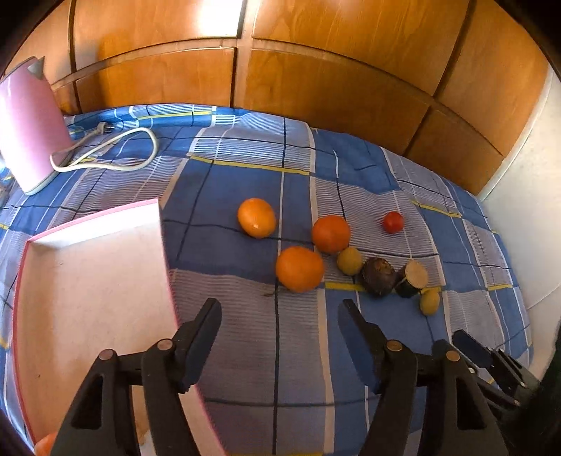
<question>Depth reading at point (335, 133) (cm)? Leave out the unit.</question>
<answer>35.0</answer>
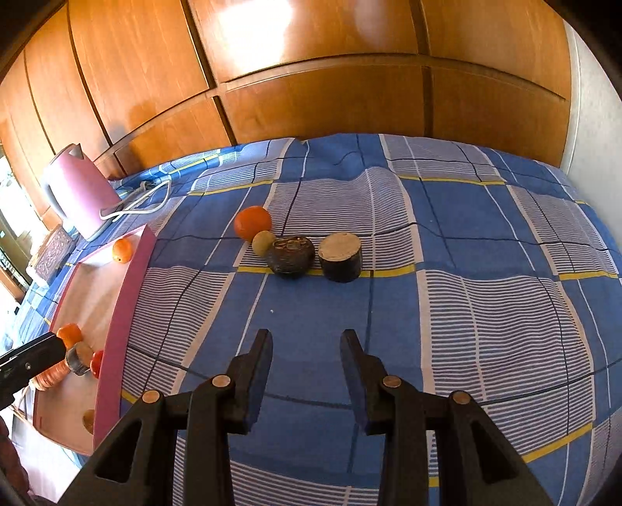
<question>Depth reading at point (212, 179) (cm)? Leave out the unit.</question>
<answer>36.7</answer>
